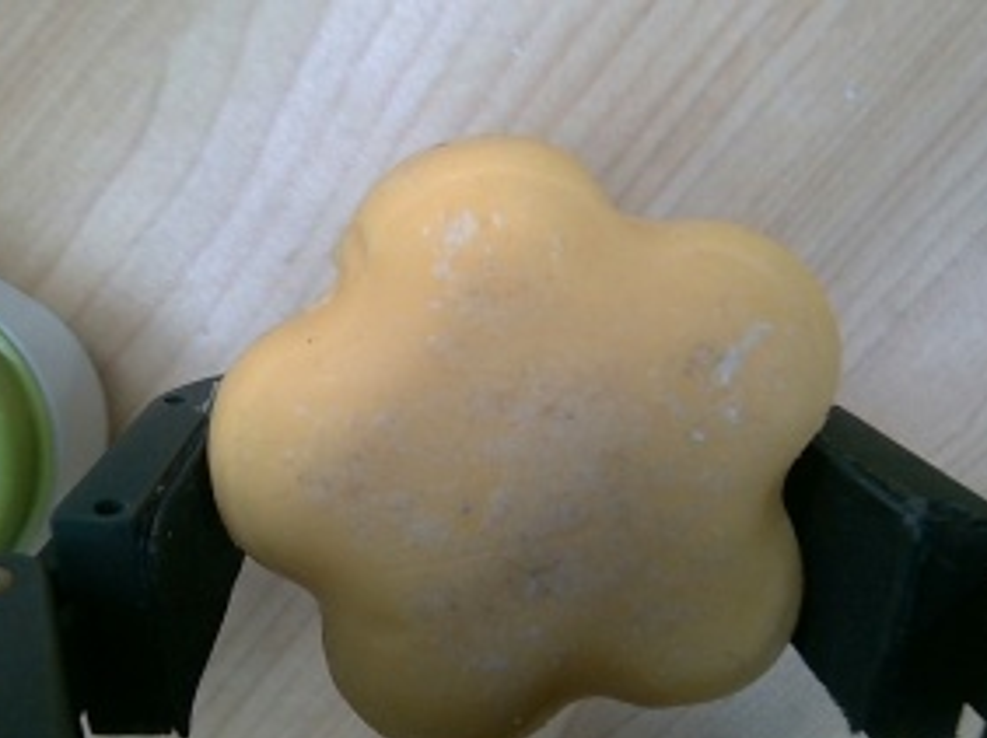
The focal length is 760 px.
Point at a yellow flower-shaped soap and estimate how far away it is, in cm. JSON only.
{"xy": [509, 435], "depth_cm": 7.0}
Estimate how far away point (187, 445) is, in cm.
8.2
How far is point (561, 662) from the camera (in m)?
0.076
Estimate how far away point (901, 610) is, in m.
0.069
